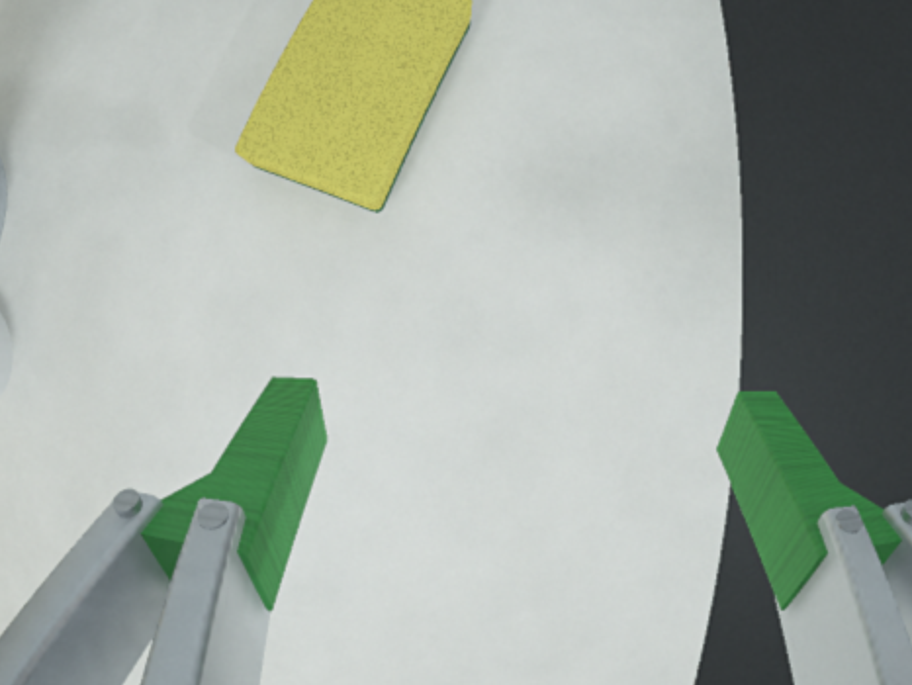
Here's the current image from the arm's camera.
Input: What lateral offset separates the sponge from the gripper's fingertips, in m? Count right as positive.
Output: -0.061
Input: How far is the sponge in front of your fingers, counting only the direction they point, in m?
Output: 0.139
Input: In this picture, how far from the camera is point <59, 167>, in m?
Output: 0.206
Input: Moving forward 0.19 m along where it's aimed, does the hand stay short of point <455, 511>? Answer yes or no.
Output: no
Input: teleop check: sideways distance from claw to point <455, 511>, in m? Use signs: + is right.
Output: -0.022
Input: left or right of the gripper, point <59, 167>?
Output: left
